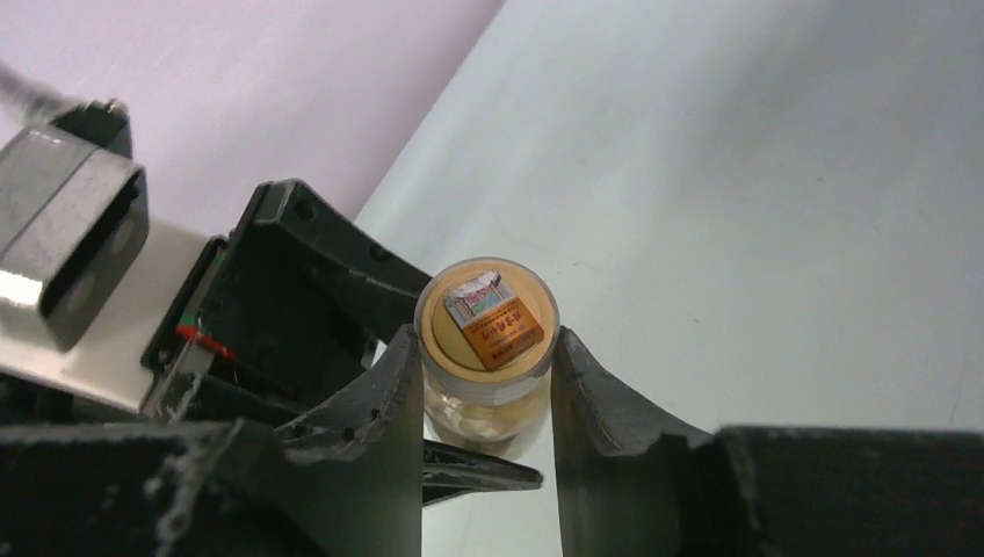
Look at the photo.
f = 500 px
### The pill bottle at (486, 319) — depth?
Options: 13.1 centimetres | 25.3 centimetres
13.1 centimetres

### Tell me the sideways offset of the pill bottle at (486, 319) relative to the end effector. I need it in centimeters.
left: 0.2 centimetres

